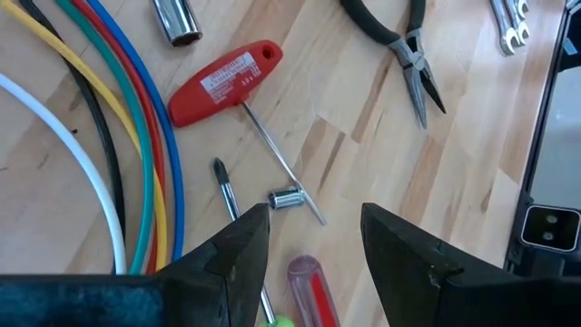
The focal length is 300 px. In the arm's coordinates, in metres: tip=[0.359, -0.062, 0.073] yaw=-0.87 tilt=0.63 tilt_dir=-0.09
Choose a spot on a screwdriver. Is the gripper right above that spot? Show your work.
Screwdriver: at (312, 290)
Where the gripper would land: (248, 206)
Gap right in the image ≈ 0.035 m
Gap up in the image ≈ -0.050 m
Image right, in the arm's axes = (cos(yaw), sin(yaw)) = (cos(-0.87), sin(-0.87)) = (0.645, -0.764)
Image up, in the arm's axes = (-sin(yaw), cos(yaw)) = (0.764, 0.645)
Move = gap right · image right + gap up · image up = 0.035 · (0.645, -0.764) + (-0.050) · (0.764, 0.645) = (-0.016, -0.059) m
Goal = tip + move = (0.359, -0.062) + (-0.016, -0.059) = (0.343, -0.121) m
Length of the move = √((-0.016)² + (-0.059)²) = 0.061 m
Lined up (within 0.02 m)? 0.061 ≥ 0.02, so no
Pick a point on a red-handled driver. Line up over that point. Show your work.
Red-handled driver: at (222, 81)
Where the gripper would land: (248, 206)
Gap right in the image ≈ -0.021 m
Gap up in the image ≈ 0.069 m
Image right, in the arm's axes = (cos(yaw), sin(yaw)) = (cos(-0.87), sin(-0.87)) = (0.645, -0.764)
Image up, in the arm's axes = (-sin(yaw), cos(yaw)) = (0.764, 0.645)
Move = gap right · image right + gap up · image up = -0.021 · (0.645, -0.764) + 0.069 · (0.764, 0.645) = (0.039, 0.061) m
Goal = tip + move = (0.359, -0.062) + (0.039, 0.061) = (0.398, -0.001) m
Length of the move = √(0.039² + 0.061²) = 0.072 m
Already lined up (within 0.02 m)? 0.072 ≥ 0.02, so no
